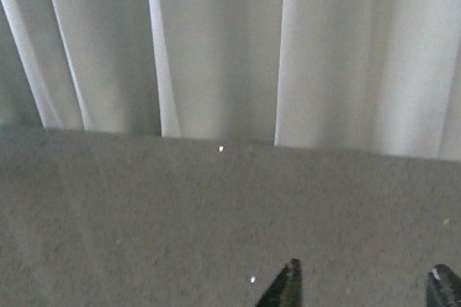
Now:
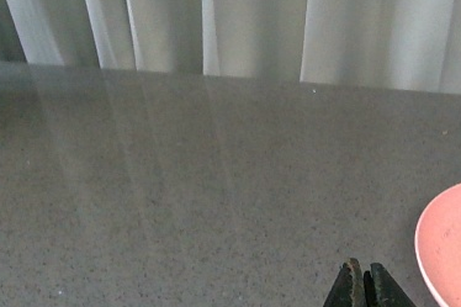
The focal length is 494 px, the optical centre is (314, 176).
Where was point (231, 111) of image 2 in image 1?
[188, 189]
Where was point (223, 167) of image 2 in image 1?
[168, 278]
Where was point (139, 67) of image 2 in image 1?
[88, 127]
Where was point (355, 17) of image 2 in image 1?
[338, 75]
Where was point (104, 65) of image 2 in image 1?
[47, 125]
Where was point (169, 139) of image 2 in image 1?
[107, 234]
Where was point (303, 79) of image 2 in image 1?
[278, 143]
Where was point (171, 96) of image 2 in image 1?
[121, 166]
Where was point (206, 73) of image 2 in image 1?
[165, 134]
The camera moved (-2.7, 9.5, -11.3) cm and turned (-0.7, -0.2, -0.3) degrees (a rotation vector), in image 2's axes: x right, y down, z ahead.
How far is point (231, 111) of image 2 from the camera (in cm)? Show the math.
Same point in image 1: (188, 189)
Lens distortion: small
Corrected for the turn = (188, 189) rotated by (0.7, 0.2, 0.3) degrees = (190, 182)
Shift in y = 182 - 111 = 71 px
Pixels from centre = 182 - 176 = 6 px
Depth = (focal length × move down - pixels from centre × move ahead) / shift = (494 × 9.5 - 6 × (-11.3)) / 71 = (4693 - (-67.8)) / 71 = 4760.8 / 71 = 67.1 cm
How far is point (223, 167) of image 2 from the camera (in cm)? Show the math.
Same point in image 1: (168, 278)
Lens distortion: small
Corrected for the turn = (168, 278) rotated by (0.7, 0.2, 0.3) degrees = (170, 271)
Shift in y = 271 - 167 = 104 px
Pixels from centre = 271 - 176 = 95 px
Depth = (focal length × move down - pixels from centre × move ahead) / shift = (494 × 9.5 - 95 × (-11.3)) / 104 = (4693 - (-1073.5)) / 104 = 5766.5 / 104 = 55.4 cm
